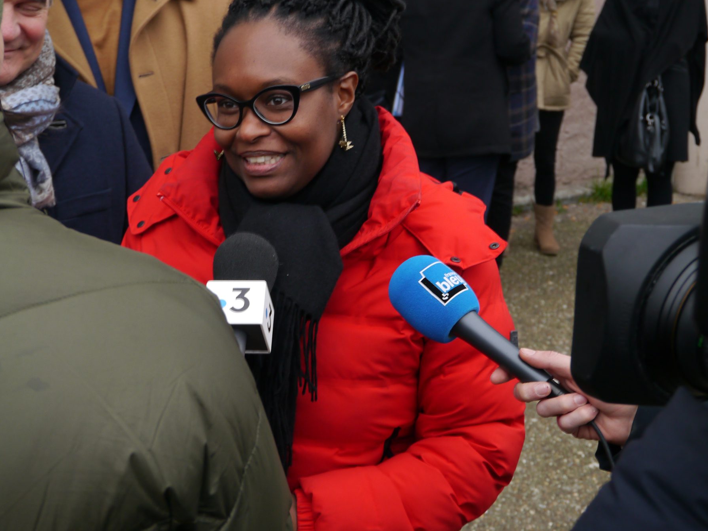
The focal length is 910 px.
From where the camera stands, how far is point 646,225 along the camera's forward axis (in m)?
1.05

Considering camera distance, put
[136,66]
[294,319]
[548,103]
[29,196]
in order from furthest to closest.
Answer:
[548,103] → [136,66] → [294,319] → [29,196]

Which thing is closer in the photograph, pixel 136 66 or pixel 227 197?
pixel 227 197

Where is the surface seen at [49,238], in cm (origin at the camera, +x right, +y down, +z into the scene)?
(-34, -3, 101)

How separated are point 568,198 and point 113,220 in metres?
5.28

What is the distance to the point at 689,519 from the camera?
2.85ft

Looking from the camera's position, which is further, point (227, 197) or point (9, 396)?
point (227, 197)

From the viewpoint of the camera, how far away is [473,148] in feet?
14.9

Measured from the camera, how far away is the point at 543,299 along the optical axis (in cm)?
522

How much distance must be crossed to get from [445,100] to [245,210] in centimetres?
281

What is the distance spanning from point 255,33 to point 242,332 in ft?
2.35

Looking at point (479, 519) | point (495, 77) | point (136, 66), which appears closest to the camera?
point (136, 66)

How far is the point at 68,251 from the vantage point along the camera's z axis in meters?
1.00

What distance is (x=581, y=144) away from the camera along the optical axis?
23.1ft

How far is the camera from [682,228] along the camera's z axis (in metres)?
1.04

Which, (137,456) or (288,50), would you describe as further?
(288,50)

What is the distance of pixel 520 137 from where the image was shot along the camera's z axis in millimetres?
4845

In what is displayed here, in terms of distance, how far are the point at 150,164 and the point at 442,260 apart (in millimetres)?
1353

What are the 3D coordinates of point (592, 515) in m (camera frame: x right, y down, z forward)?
(0.24, 0.25, 0.94)

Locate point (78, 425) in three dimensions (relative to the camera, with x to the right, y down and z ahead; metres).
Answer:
(-0.28, 0.16, 0.91)

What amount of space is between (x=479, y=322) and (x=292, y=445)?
551 millimetres

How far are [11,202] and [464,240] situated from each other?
96cm

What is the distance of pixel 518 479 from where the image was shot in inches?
143
